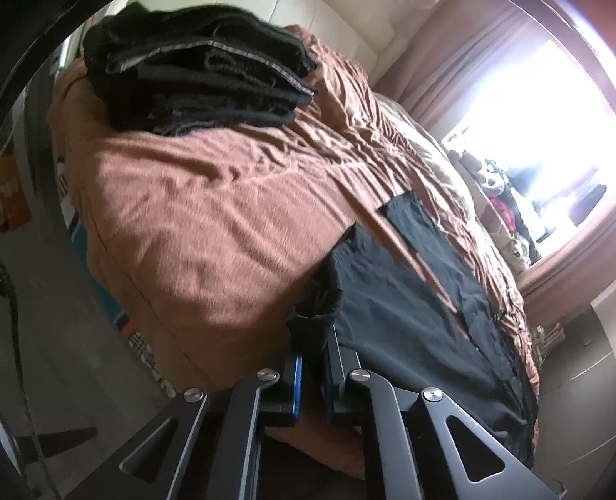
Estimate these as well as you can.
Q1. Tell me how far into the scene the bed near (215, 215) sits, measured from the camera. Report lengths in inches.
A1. Around 6.6 in

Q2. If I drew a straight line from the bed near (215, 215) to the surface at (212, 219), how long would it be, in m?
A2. Around 0.005 m

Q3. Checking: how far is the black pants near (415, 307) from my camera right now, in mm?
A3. Around 256 mm

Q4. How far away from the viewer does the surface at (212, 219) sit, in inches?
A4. Around 6.5 in

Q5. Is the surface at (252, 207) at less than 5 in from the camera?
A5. Nope

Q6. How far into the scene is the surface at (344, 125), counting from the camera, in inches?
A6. Around 19.4 in

